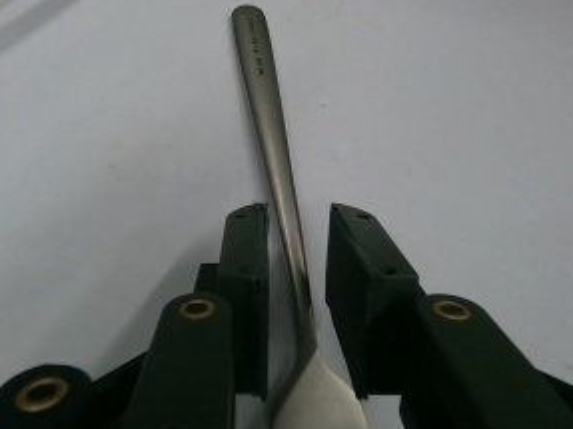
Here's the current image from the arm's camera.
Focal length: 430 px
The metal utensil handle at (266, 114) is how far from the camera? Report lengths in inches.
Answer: 5.6
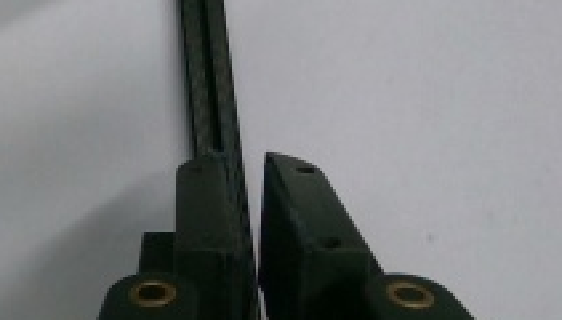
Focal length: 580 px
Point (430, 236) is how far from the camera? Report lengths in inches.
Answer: 5.5
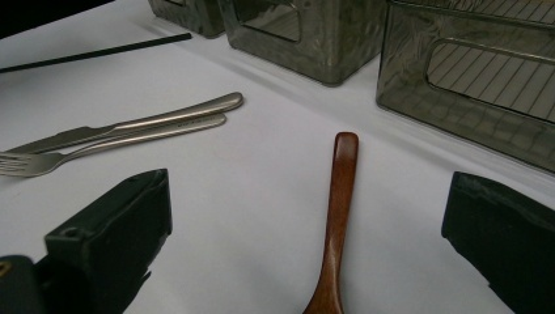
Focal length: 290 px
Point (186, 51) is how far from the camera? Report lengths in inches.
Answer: 12.8
